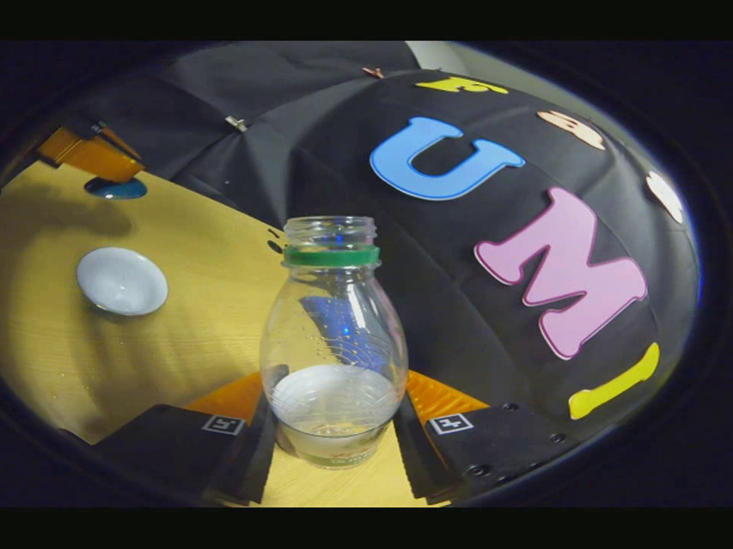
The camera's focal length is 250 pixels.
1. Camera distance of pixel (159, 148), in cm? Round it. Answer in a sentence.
It's 44 cm away.
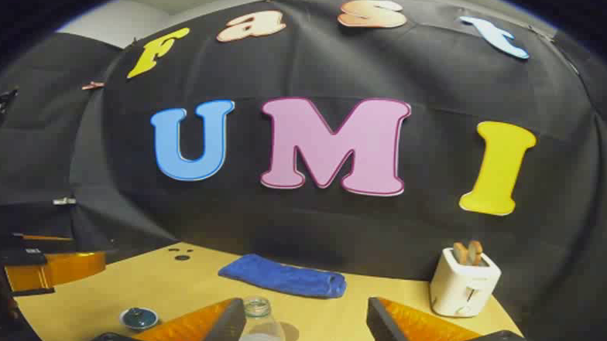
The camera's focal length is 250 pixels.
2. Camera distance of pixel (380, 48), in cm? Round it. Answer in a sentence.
It's 59 cm away.
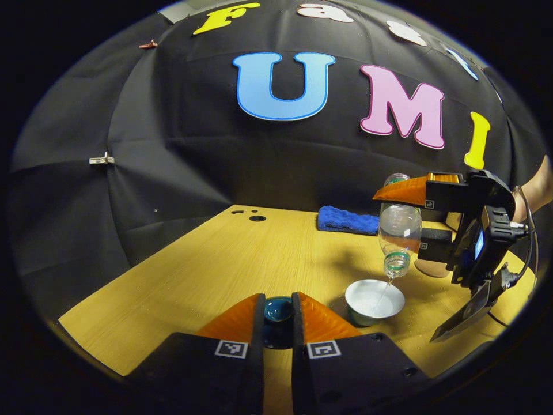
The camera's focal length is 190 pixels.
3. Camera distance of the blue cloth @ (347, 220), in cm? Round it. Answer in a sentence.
It's 55 cm away.
